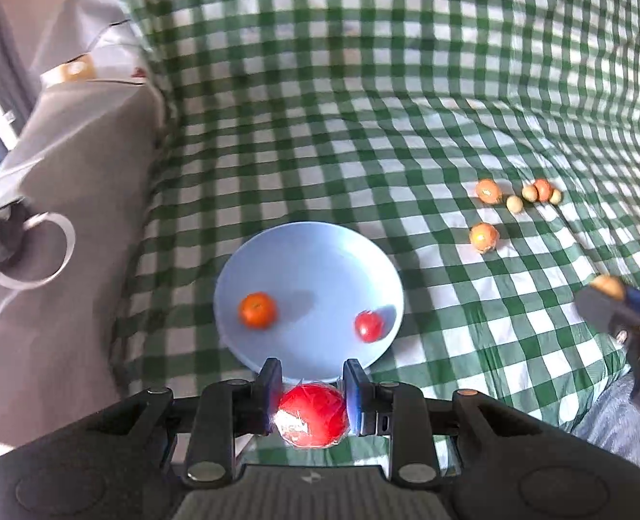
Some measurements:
> Is point (x=318, y=98) nearer the camera than the tomato at (x=369, y=326) is? (Y/N)
N
> Is point (x=521, y=63) nearer the camera than point (x=453, y=221) is? (Y/N)
N
> Is point (x=429, y=7) nearer the camera than point (x=357, y=299) is? (Y/N)
N
> Is point (x=76, y=332) nearer the camera than point (x=342, y=413) is? (Y/N)
N
> Find the distance between the tomato at (x=369, y=326) and point (x=76, y=332).
0.28 m
